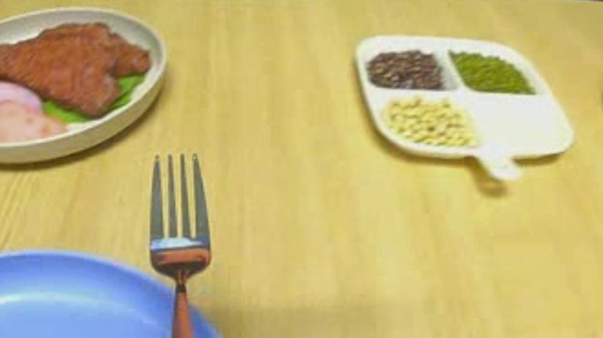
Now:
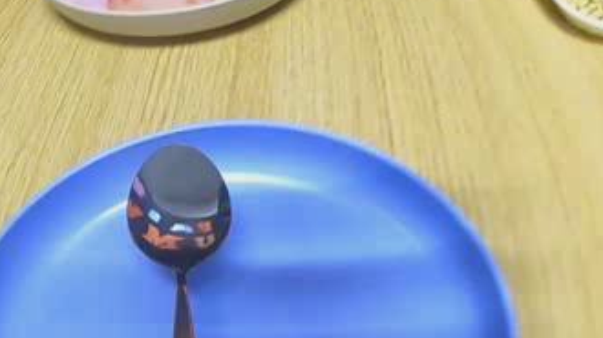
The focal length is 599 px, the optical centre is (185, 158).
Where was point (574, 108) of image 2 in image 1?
[375, 230]
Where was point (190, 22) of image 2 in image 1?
[39, 152]
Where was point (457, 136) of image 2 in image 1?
[253, 259]
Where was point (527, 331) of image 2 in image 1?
out of view
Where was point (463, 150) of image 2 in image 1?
[255, 273]
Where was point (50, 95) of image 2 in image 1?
out of view
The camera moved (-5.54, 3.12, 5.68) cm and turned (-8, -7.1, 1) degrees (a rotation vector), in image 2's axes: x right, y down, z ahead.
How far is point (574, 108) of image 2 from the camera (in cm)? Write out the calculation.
In image 1: (375, 230)
Lens distortion: too large to triangulate
Estimated depth ≈ 27.9 cm
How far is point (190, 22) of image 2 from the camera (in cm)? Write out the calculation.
In image 1: (39, 152)
Lens distortion: too large to triangulate
Estimated depth ≈ 35.0 cm
